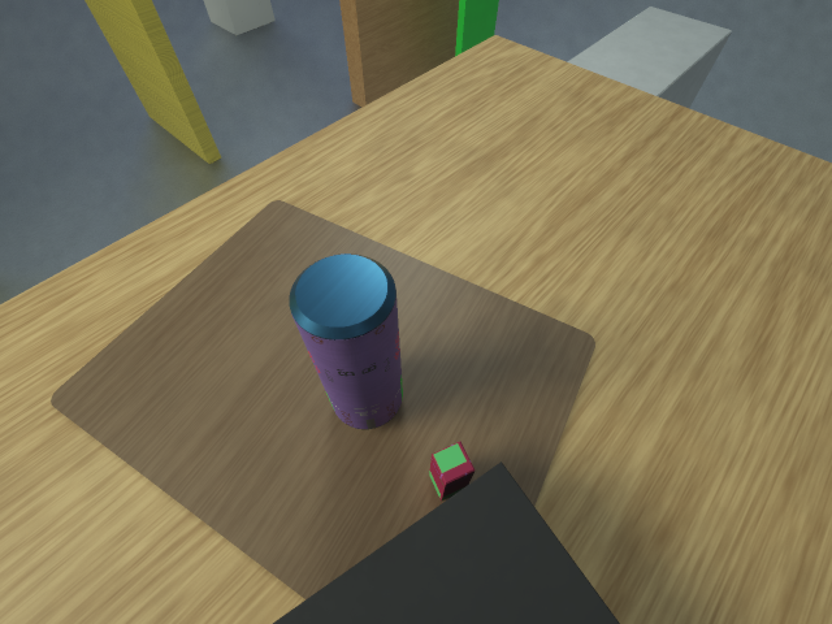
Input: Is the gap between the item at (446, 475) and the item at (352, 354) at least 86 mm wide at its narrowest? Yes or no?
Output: No.
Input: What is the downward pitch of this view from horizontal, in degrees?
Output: 56
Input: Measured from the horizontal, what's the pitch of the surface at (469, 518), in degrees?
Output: 0
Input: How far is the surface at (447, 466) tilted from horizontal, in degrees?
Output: 1
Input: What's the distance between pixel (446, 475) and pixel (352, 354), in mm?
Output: 90
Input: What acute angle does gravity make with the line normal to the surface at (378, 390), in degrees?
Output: 90
